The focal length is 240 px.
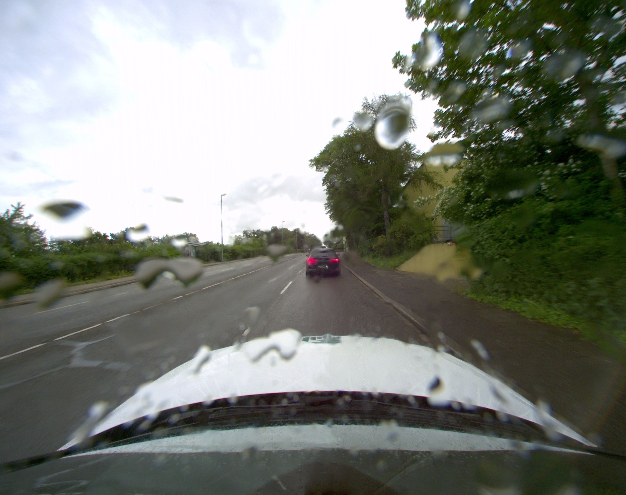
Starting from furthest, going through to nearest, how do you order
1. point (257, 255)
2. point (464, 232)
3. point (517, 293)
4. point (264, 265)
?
1. point (257, 255)
2. point (264, 265)
3. point (464, 232)
4. point (517, 293)

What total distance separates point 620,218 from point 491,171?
9.48 feet

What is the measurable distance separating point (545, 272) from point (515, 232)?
3.48 feet

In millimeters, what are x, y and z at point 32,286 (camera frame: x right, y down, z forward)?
(-13506, 1837, 11917)

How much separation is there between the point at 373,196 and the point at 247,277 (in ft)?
39.1

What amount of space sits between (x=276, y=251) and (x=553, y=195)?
66798 millimetres

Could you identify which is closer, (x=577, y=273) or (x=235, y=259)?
(x=577, y=273)

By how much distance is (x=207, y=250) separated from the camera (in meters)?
35.8

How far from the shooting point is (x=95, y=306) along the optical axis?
284 inches

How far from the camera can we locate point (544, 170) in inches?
212

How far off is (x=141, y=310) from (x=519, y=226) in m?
9.20

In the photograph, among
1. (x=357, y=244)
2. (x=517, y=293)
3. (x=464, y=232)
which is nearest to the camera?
(x=517, y=293)

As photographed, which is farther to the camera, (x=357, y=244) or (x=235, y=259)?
(x=235, y=259)

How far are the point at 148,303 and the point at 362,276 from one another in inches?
345

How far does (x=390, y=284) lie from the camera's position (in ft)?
29.5

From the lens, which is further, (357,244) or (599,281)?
(357,244)

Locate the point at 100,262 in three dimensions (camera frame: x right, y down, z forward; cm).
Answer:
(-1379, 97, 1590)

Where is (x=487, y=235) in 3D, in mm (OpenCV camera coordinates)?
(4108, -279, 5518)

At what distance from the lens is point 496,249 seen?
5.12m

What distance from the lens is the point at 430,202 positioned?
7960 millimetres

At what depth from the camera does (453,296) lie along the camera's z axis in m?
6.31

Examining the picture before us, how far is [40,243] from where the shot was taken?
15.8 meters

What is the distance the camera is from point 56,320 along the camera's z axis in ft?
18.9
